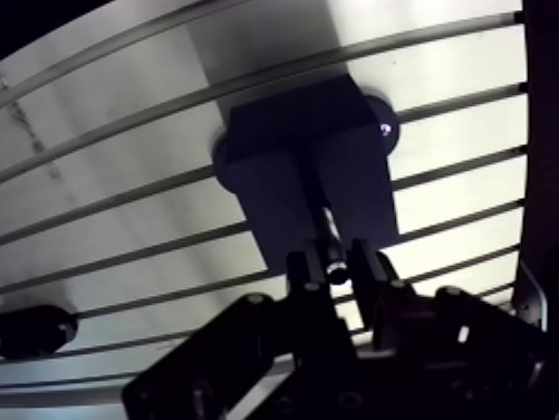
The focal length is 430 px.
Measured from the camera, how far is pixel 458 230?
0.320 meters

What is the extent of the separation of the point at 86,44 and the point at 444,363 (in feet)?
0.783

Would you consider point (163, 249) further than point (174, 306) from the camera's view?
No

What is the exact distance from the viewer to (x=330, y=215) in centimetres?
20.2

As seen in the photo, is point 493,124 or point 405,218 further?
point 405,218

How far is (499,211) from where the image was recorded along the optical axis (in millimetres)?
314

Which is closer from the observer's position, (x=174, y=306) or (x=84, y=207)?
(x=84, y=207)

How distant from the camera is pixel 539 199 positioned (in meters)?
1.530

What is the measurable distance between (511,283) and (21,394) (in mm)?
585

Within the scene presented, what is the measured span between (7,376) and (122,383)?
161 millimetres

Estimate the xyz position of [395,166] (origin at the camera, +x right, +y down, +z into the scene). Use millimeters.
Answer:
(79, -29, 283)

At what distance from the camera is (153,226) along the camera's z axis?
299 mm

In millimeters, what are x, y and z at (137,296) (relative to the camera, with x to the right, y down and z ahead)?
(-118, 72, 340)

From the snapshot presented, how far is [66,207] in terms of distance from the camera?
283 millimetres

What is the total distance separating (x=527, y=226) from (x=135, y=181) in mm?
1766

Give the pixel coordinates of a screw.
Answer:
(383, 127)

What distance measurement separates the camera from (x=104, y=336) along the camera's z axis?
1.218 feet

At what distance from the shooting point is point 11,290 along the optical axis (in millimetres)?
334
